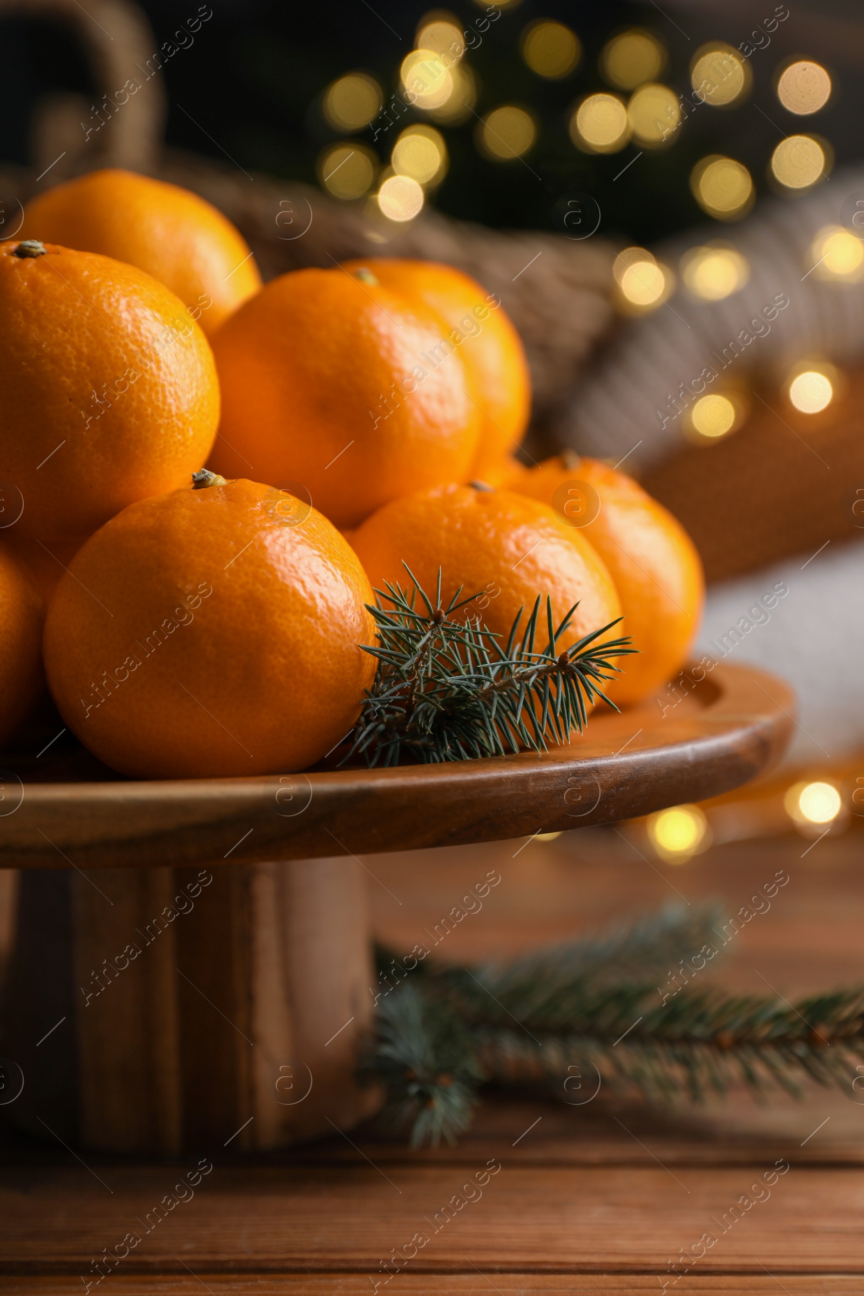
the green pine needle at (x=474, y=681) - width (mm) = 31
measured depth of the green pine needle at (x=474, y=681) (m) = 0.293
